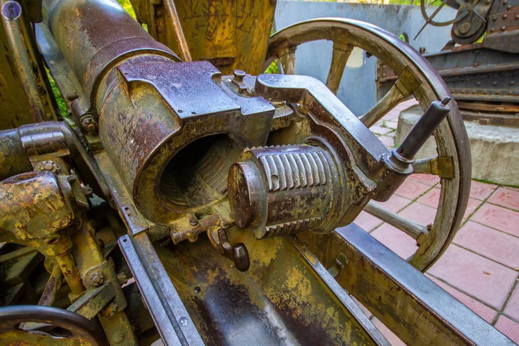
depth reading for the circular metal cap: 94 cm
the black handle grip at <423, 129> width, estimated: 3 cm
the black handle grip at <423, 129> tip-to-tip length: 14 cm
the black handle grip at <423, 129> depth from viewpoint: 84 cm
